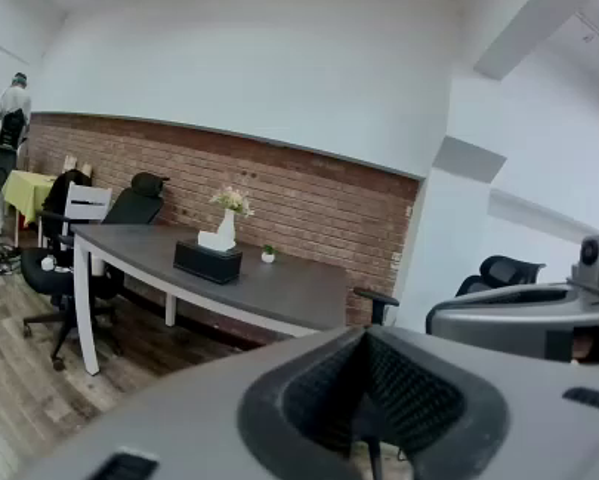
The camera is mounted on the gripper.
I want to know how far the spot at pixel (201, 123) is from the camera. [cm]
approximately 138.3 cm
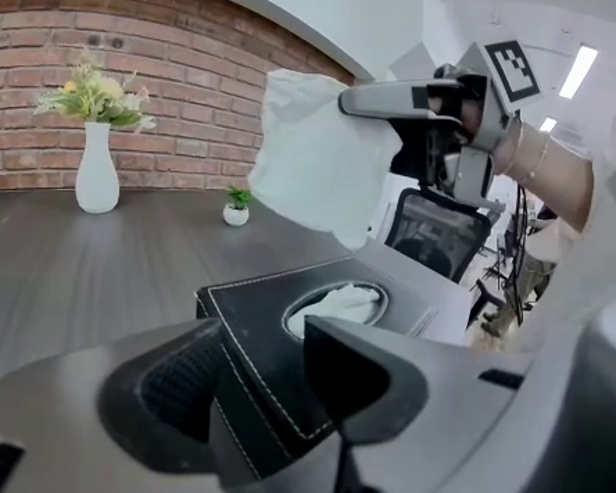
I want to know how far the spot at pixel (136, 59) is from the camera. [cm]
approximately 31.7 cm
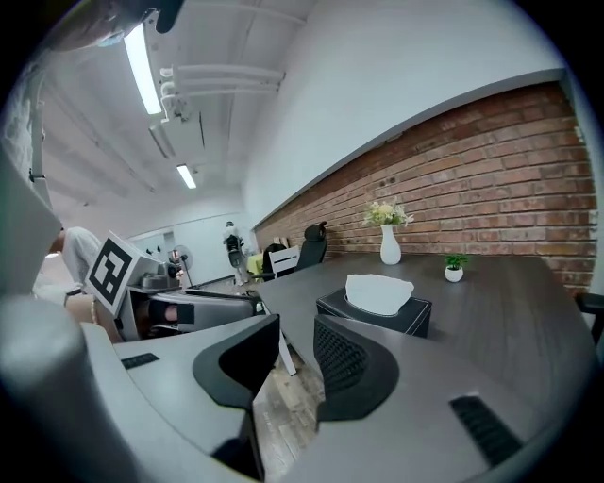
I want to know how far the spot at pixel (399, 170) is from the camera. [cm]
approximately 65.6 cm
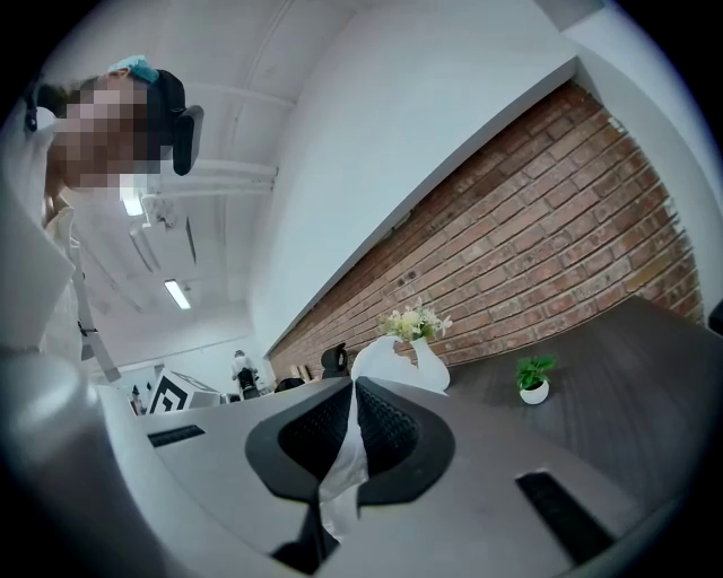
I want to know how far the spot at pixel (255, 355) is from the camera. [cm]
approximately 355.6 cm
